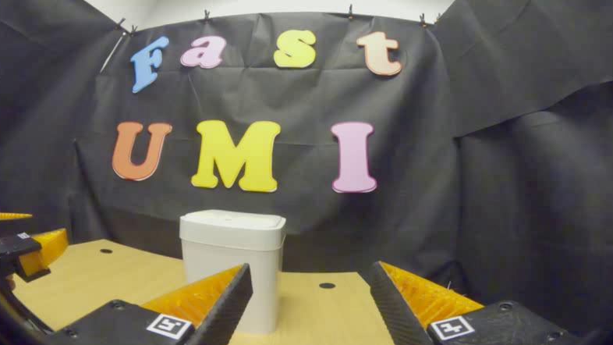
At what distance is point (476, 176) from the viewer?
0.743 m

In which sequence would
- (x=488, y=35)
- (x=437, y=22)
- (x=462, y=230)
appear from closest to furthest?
(x=488, y=35)
(x=462, y=230)
(x=437, y=22)

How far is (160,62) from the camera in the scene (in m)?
1.003

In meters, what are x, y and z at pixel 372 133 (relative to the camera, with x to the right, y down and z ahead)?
(0.261, -0.172, 0.949)

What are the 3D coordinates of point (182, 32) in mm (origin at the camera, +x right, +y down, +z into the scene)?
(-706, -863, 1040)

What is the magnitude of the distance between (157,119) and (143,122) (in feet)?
0.273

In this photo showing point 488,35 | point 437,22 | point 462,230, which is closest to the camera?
point 488,35

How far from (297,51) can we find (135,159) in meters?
0.946

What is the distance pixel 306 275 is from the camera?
87.8 cm

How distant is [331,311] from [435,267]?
20.32 inches

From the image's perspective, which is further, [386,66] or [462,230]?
[386,66]

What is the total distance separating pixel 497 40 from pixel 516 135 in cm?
38.6

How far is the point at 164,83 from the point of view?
99.2 cm

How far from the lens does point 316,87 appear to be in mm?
1019

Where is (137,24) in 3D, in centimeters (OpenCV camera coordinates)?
(-131.0, -123.0, 121.1)

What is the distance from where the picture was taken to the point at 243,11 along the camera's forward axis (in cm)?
110.9

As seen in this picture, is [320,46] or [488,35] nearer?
[488,35]

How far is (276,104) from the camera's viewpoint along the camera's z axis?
1.010 m

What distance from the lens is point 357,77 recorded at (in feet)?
3.254

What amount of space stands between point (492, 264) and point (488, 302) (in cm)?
16.1

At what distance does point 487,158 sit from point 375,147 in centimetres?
43.7

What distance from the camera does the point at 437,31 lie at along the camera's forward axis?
918mm
